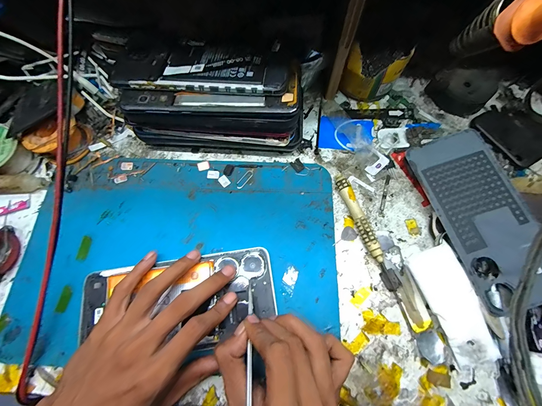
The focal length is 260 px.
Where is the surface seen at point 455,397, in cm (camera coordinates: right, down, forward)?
(15.0, 15.8, 21.0)

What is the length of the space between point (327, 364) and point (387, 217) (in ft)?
0.49

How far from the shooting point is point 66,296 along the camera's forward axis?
0.24 m

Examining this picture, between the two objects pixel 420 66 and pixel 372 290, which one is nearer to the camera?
pixel 372 290

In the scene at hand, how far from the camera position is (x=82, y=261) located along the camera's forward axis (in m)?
0.25

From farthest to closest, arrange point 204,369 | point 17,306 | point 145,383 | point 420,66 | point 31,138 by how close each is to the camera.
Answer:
point 420,66
point 31,138
point 17,306
point 204,369
point 145,383

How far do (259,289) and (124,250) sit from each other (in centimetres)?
13.9

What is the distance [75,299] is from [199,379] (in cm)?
13.5

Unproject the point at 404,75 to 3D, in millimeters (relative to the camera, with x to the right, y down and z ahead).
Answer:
(164, -157, 318)

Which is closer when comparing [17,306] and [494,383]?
[494,383]

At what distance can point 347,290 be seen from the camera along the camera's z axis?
237 mm

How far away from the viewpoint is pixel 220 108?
220mm

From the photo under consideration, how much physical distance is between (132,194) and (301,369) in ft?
0.75

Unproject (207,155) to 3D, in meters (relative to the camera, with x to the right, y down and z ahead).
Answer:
(-0.070, -0.053, 0.287)

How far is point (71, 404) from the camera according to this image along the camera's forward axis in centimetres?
17.4

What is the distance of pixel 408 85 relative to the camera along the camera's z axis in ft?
1.03

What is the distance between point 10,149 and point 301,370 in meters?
0.34

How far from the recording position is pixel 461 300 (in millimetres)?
217

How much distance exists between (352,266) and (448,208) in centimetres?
10.4

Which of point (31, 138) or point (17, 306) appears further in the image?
point (31, 138)

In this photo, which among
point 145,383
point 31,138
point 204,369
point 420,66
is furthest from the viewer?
point 420,66

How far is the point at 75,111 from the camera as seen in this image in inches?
11.56

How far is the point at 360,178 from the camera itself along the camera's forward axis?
27.7 centimetres
